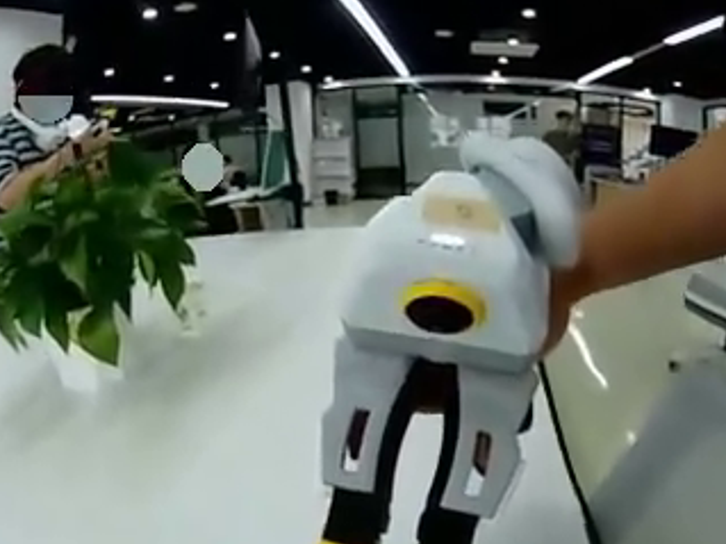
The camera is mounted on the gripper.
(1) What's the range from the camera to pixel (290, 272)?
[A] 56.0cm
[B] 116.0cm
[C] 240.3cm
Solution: [B] 116.0cm
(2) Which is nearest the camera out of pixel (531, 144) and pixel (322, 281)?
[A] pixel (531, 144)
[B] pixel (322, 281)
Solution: [A] pixel (531, 144)
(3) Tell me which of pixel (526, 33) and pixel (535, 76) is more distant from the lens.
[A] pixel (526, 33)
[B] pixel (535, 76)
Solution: [B] pixel (535, 76)
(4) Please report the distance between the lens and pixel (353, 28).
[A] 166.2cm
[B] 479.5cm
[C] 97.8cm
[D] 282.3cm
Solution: [B] 479.5cm
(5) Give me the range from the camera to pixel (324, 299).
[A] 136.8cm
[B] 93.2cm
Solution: [B] 93.2cm
